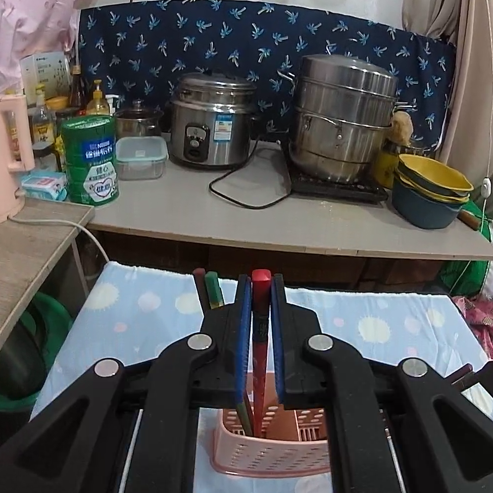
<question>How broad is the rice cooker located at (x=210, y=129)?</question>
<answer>roughly 222 mm</answer>
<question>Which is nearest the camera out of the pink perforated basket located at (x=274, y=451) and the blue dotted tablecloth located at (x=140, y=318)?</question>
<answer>The nearer one is the pink perforated basket.</answer>
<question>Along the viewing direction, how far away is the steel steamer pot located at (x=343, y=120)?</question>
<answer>Estimated at 706 mm.</answer>
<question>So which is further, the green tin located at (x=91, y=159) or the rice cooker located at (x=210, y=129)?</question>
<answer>That would be the rice cooker.</answer>
